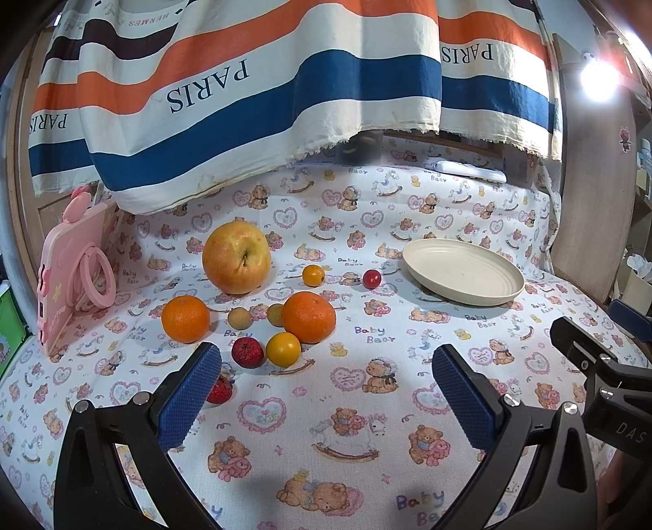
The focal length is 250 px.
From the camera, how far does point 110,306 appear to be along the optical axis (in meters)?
0.274

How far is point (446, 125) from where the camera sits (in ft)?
1.190

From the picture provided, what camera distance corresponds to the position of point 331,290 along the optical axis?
0.314m

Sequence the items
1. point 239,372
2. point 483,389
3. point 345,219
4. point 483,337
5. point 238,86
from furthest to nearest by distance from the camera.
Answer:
point 345,219 → point 238,86 → point 483,337 → point 239,372 → point 483,389

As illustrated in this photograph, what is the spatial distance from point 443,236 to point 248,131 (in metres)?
0.355

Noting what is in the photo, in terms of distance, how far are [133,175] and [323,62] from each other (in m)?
0.286

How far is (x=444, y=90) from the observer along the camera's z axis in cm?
32.4

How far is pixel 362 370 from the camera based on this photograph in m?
0.197

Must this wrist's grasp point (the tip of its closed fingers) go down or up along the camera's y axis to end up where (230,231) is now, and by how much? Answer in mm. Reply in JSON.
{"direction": "up", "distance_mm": 80}

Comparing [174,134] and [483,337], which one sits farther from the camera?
[174,134]

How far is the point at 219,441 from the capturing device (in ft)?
0.429

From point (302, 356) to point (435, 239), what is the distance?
0.314 m

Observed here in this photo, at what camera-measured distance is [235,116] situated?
0.263m

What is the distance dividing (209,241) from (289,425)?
21.2 centimetres

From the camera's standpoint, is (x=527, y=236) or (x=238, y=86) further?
(x=527, y=236)

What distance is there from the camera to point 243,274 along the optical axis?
0.876 ft

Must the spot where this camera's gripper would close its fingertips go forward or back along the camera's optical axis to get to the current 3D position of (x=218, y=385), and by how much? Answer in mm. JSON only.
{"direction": "forward", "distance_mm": 28}

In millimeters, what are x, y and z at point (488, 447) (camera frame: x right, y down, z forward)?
(51, 54, 50)

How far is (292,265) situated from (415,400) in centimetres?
26.2

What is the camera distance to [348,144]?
35.4 centimetres

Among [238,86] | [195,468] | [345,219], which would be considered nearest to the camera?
[195,468]

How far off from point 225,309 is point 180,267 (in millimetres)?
170

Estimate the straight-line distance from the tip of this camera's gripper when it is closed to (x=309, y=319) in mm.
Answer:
82

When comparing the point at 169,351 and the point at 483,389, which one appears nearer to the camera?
the point at 483,389

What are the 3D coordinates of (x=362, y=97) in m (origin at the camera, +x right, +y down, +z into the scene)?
(0.049, -0.229, 0.268)

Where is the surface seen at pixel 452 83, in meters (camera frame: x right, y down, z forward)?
(0.231, -0.341, 0.314)

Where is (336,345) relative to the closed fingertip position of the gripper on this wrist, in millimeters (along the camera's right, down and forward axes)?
(11, 33, 94)
